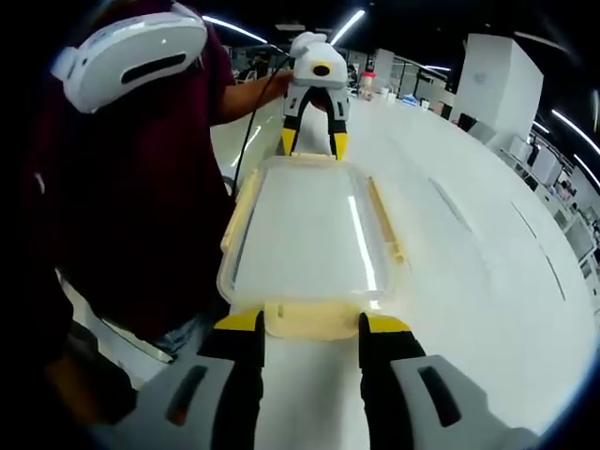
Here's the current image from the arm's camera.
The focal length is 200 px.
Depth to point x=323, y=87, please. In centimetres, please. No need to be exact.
25 cm
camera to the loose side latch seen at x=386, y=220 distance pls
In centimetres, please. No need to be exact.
19 cm
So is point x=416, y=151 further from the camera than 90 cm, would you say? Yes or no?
no
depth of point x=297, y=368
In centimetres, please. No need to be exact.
10 cm
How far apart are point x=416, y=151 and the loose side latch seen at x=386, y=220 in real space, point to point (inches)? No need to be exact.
13 in
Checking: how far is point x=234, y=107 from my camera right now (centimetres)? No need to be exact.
33 cm
